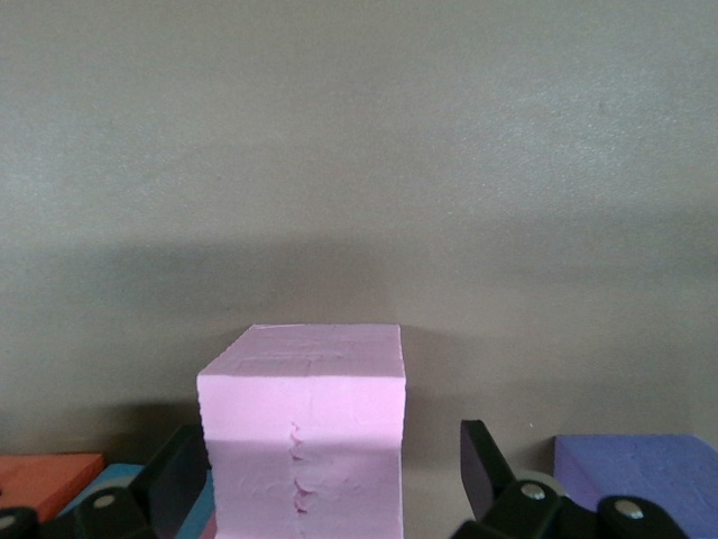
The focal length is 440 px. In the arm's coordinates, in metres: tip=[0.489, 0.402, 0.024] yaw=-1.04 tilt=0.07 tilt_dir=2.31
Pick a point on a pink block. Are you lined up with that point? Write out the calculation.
Pink block: pixel (303, 432)
Going straight down, the gripper lands at: (333, 429)
Gap right in the picture ≈ -0.005 m
Gap up in the picture ≈ 0.015 m
Picture right, in the arm's axes = (cos(yaw), sin(yaw)) = (cos(-1.04), sin(-1.04)) = (0.506, -0.862)
Picture up, in the arm's axes = (-sin(yaw), cos(yaw)) = (0.862, 0.506)
Move = gap right · picture right + gap up · picture up = -0.005 · (0.506, -0.862) + 0.015 · (0.862, 0.506) = (0.010, 0.012) m
Target = tip + move = (0.489, 0.402) + (0.010, 0.012) = (0.499, 0.414) m
Distance to move = √(0.010² + 0.012²) = 0.016 m
Lined up (within 0.02 m)? 0.016 < 0.02, so yes
